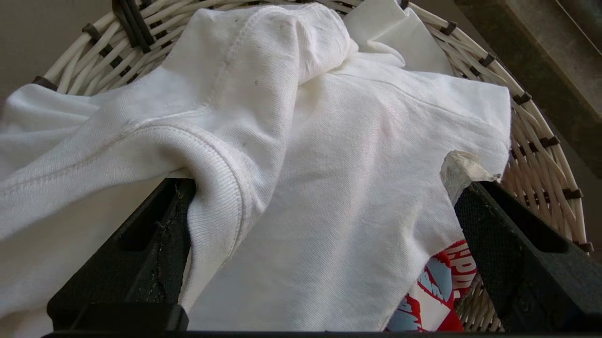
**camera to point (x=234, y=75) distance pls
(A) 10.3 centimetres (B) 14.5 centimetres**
(B)

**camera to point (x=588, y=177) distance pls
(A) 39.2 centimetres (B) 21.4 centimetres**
(A)

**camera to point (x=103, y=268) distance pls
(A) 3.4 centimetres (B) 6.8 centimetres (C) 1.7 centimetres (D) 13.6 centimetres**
(B)

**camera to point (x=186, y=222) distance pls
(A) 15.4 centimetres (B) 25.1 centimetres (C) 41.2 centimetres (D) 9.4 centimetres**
(D)

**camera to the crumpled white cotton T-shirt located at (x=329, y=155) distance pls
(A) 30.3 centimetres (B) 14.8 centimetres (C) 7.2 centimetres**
(B)

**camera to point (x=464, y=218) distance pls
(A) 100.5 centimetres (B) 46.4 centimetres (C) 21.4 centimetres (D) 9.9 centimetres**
(D)

